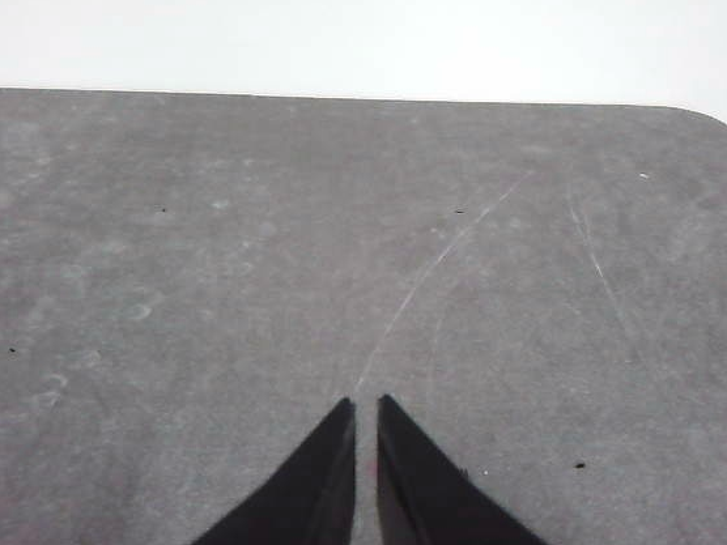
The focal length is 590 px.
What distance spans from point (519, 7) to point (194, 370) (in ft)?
1.788

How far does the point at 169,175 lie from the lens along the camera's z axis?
0.488m

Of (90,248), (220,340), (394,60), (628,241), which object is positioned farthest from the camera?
(394,60)

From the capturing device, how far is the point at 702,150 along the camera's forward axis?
626 mm

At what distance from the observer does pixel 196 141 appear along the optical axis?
554 mm

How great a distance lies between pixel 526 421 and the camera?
0.934ft

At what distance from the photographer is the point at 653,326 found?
1.168 ft

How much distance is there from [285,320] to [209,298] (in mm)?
50

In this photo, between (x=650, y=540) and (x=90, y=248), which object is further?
(x=90, y=248)

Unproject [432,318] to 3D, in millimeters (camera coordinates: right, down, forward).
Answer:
(41, 27, 348)

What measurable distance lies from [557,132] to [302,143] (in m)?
0.282

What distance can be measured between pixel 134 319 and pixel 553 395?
0.230 metres

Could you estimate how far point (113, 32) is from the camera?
62.6cm

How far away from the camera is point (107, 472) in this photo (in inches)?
9.67

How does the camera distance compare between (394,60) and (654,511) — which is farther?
(394,60)

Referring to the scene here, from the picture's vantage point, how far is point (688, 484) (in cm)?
26.0

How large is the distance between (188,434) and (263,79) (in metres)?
0.495

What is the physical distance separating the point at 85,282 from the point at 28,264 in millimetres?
44

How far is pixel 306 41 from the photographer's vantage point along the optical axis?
2.117 ft

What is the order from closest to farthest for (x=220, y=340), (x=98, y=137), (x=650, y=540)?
(x=650, y=540) → (x=220, y=340) → (x=98, y=137)

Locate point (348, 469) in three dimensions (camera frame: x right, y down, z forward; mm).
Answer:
(-3, 34, 103)

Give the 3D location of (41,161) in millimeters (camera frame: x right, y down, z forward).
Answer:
(-268, -93, 494)

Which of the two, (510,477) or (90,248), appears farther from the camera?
(90,248)
